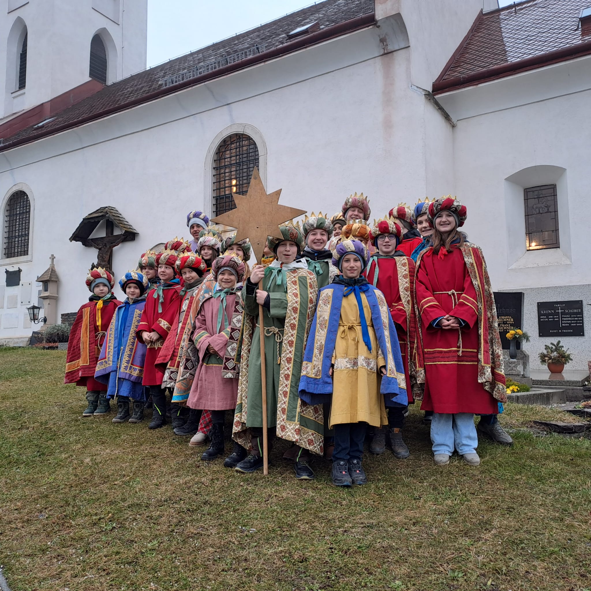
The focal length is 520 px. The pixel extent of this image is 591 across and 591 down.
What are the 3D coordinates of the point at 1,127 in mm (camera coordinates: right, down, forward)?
(-11708, -6701, 20844)

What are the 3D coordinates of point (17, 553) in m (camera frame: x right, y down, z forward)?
(-1.57, 1.45, 2.95)

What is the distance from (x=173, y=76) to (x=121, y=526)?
15007 mm

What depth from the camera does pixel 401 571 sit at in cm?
262

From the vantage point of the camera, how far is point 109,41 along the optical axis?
22.9 metres

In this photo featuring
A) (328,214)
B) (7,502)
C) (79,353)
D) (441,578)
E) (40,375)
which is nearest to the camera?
(441,578)

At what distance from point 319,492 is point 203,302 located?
203 centimetres

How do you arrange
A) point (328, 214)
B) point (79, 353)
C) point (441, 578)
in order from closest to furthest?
point (441, 578)
point (79, 353)
point (328, 214)

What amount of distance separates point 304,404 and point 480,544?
1.50 metres

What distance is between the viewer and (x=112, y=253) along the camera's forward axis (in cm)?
1543

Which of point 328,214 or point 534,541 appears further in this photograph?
point 328,214

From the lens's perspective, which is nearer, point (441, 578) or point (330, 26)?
point (441, 578)

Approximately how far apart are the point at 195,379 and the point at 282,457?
1.02m

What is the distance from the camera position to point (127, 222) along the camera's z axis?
15.0 meters

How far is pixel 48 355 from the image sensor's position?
41.1 ft

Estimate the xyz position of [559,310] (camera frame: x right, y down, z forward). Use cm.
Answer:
(492, 28, 977)

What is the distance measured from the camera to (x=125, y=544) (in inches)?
118

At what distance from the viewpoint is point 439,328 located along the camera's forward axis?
4160 mm

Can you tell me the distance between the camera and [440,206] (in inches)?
170

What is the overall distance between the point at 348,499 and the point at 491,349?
170 centimetres

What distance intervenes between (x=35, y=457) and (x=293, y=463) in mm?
2403

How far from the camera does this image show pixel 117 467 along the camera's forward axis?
4.35 m

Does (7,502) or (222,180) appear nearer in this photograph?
(7,502)
